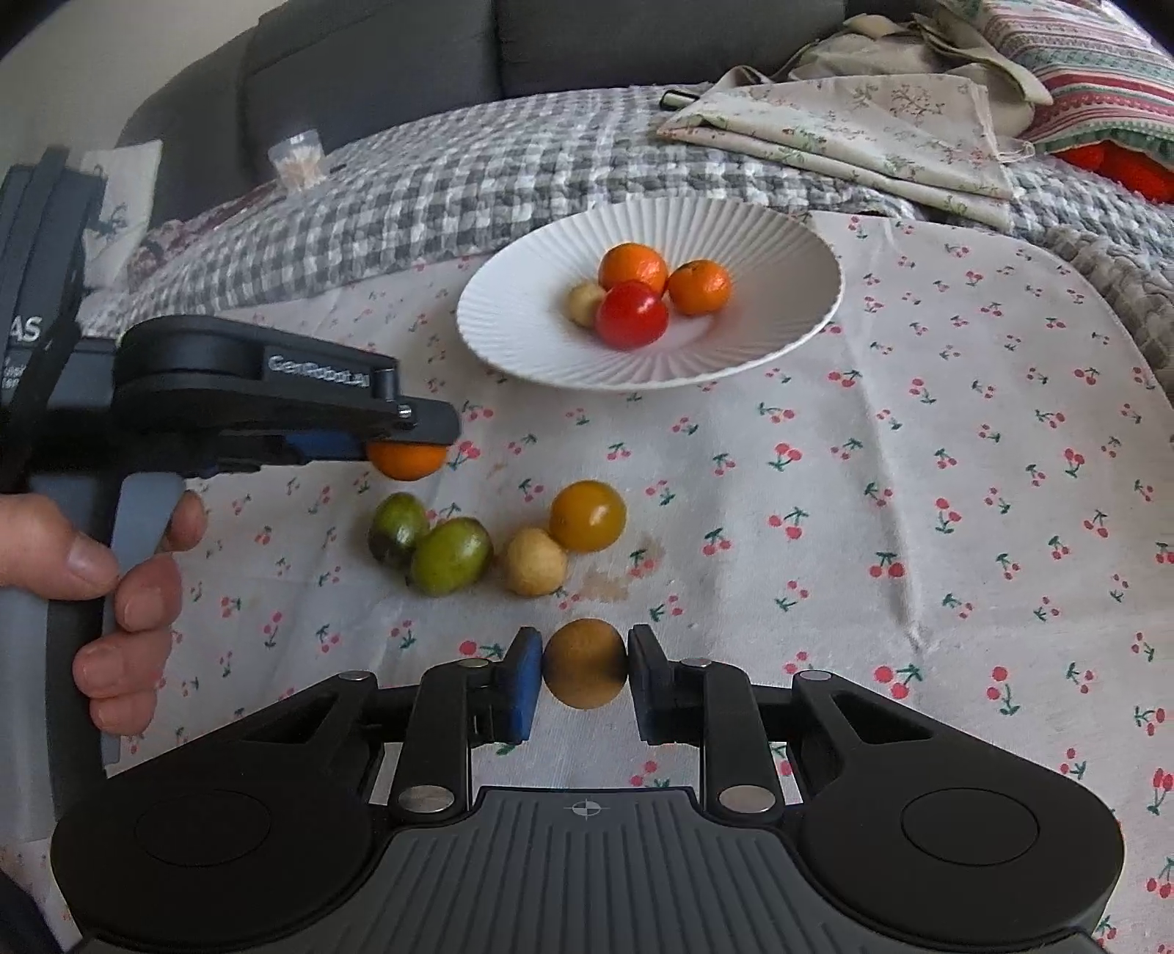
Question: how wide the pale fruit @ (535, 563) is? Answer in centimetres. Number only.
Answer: 2.5

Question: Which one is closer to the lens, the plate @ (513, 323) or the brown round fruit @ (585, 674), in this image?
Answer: brown round fruit

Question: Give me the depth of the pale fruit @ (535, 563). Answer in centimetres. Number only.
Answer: 20.2

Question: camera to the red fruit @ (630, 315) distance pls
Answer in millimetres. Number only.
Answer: 274

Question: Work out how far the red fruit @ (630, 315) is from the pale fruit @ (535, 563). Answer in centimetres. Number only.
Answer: 14.7

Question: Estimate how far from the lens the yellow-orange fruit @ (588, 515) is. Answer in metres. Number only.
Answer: 0.207

